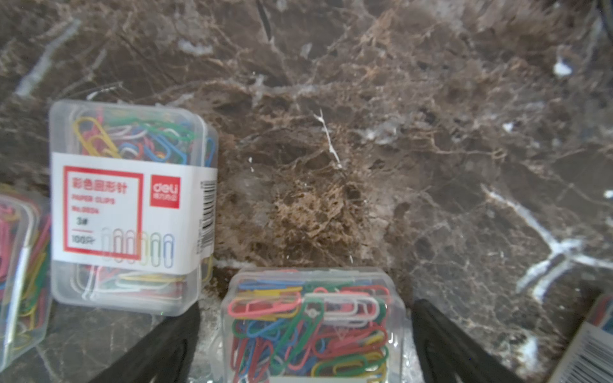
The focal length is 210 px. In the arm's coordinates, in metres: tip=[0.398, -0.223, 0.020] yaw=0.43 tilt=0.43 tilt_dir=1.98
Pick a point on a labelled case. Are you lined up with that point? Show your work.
Labelled case: at (124, 134)
Going straight down, the gripper lands at: (304, 312)
Offset right in the image: about -0.061 m
Offset up in the image: about 0.069 m
Image right, in the arm's axes = (cos(yaw), sin(yaw)) = (cos(0.43), sin(0.43)) = (0.909, 0.417)
Image up, in the arm's axes = (-sin(yaw), cos(yaw)) = (-0.417, 0.909)
Move = offset right * image right + offset up * image up = -0.061 * (0.909, 0.417) + 0.069 * (-0.417, 0.909) = (-0.084, 0.037) m
Target = tip + move = (0.398, -0.223) + (-0.084, 0.037) = (0.314, -0.186) m
Distance to move = sqrt((-0.084)^2 + 0.037^2) = 0.092 m
Lined up (within 0.02 m)? 0.092 >= 0.02, so no
